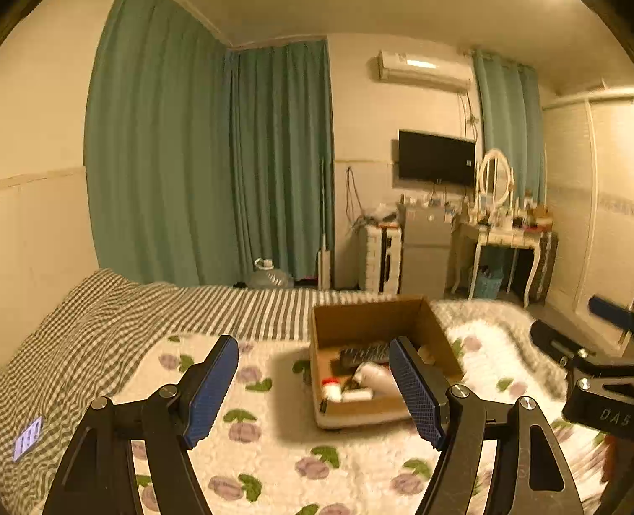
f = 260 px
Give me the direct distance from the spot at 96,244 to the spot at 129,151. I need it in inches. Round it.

20 in

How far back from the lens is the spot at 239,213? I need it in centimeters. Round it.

Estimated at 231 cm.

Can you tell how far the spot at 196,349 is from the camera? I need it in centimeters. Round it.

I'd say 46 cm.

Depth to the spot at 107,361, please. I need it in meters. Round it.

It's roughly 0.34 m from the lens.

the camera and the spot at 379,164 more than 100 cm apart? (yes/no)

yes

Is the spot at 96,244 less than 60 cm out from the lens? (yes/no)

no

